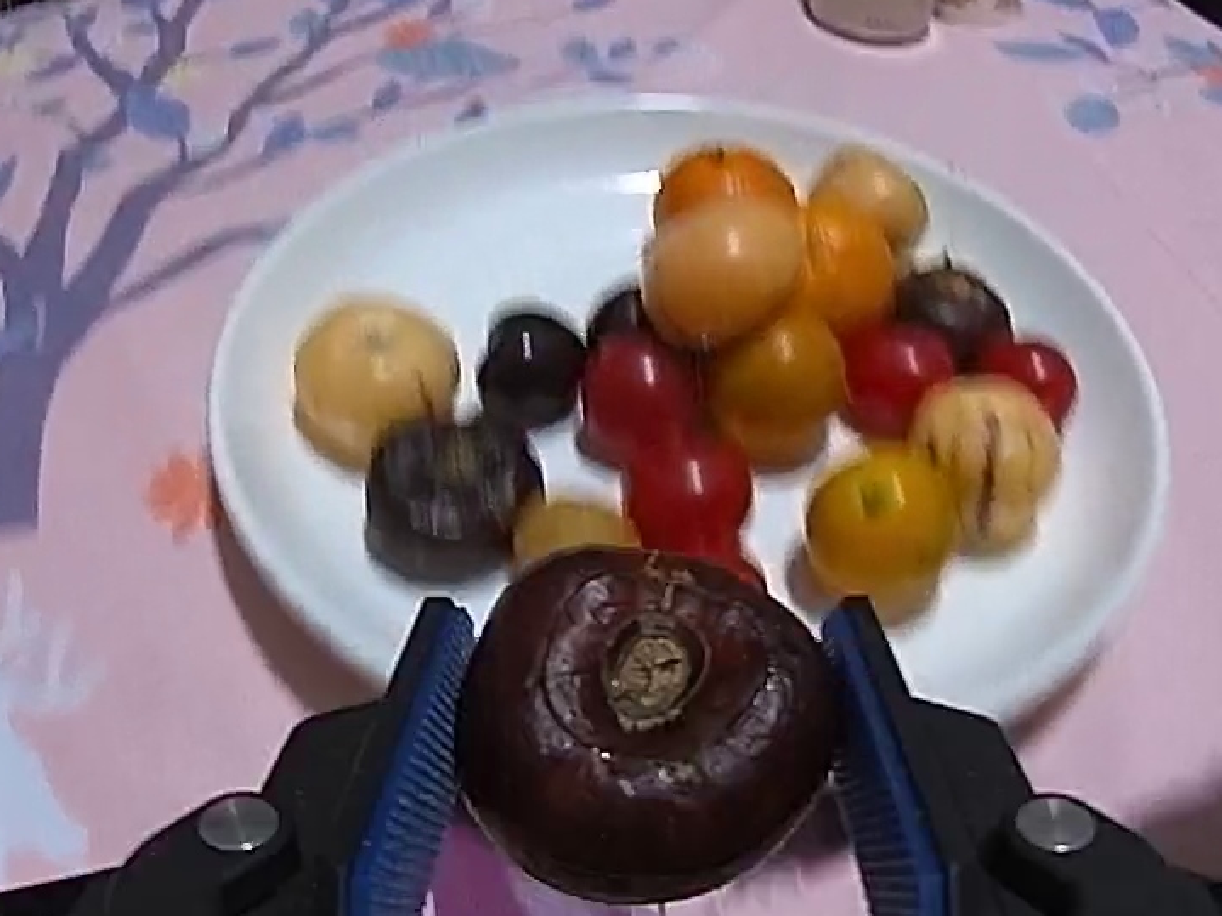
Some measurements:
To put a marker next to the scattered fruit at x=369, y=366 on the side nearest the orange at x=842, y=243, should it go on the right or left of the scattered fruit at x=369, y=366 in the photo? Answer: right
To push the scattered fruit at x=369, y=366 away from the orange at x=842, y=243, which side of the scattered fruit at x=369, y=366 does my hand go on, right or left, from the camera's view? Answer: right
